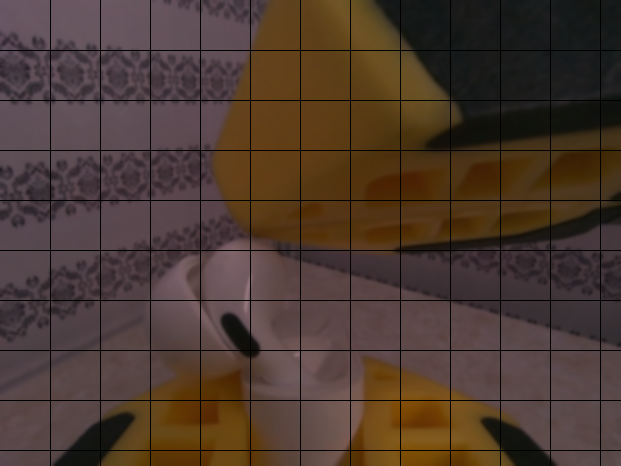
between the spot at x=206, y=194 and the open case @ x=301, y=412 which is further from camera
The spot at x=206, y=194.
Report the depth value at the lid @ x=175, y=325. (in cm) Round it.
About 7 cm.
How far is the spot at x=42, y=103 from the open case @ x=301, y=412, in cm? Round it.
About 51 cm.
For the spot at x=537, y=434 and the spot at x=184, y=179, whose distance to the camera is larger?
The spot at x=184, y=179.
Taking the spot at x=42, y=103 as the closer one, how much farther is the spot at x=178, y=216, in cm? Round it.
About 19 cm.
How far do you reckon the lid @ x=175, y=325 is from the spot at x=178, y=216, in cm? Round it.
About 59 cm.
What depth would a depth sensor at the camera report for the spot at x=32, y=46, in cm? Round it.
About 41 cm.
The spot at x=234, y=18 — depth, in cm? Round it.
About 64 cm.
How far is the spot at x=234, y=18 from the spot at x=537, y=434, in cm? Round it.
About 72 cm.
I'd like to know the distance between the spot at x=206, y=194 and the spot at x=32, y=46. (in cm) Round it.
About 31 cm.
